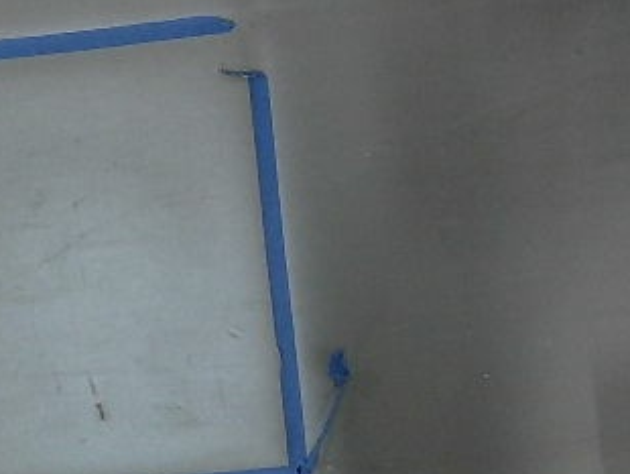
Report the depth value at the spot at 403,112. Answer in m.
0.485 metres.
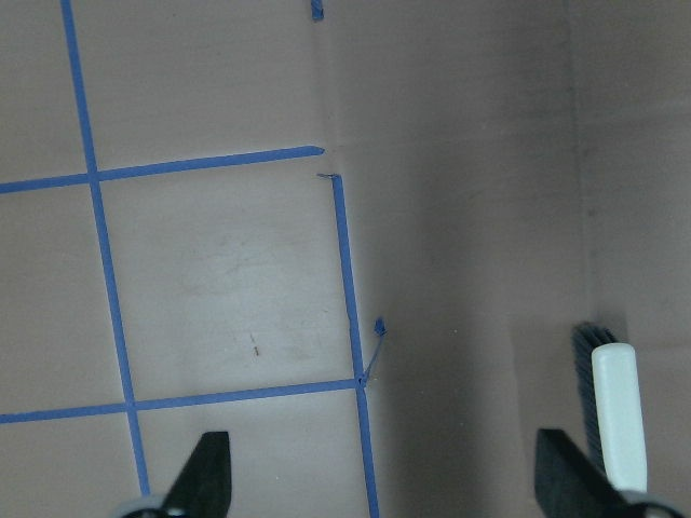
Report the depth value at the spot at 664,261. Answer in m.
0.498 metres.
